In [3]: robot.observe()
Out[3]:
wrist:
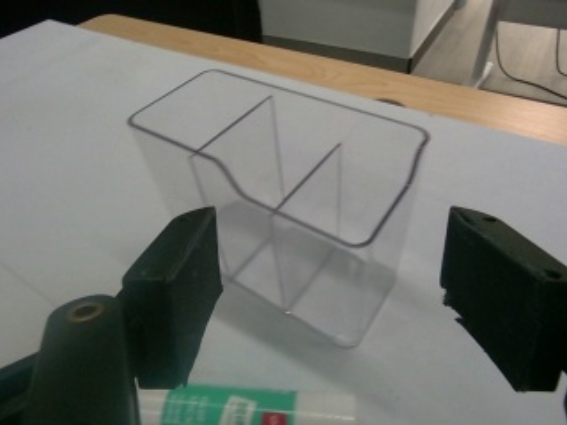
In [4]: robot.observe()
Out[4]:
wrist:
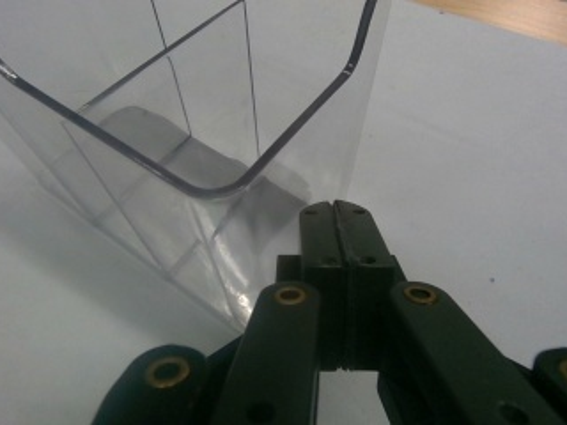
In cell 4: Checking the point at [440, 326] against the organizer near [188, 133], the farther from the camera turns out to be the organizer near [188, 133].
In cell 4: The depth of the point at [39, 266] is 15 centimetres.
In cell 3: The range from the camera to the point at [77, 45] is 52 centimetres.
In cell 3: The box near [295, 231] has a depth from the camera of 17 centimetres.
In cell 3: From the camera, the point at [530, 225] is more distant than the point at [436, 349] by 5 centimetres.
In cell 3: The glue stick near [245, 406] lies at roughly 16 centimetres from the camera.
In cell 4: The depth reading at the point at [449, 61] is 22 centimetres.
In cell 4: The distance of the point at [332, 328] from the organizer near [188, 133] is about 15 centimetres.
